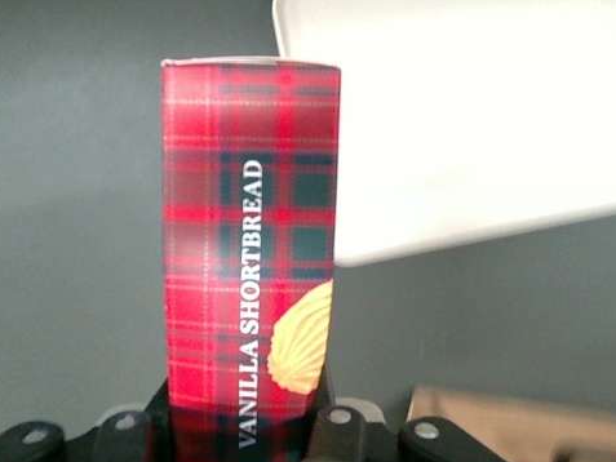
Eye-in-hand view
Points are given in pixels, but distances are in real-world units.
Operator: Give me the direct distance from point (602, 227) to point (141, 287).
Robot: Around 45.7 cm.
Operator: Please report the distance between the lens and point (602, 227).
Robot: Around 50.9 cm.
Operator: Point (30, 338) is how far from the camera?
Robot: Around 47.9 cm.
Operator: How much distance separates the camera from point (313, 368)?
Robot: Around 11.9 cm.
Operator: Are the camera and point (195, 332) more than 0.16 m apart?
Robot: No.
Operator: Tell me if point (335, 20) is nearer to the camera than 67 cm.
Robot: Yes.
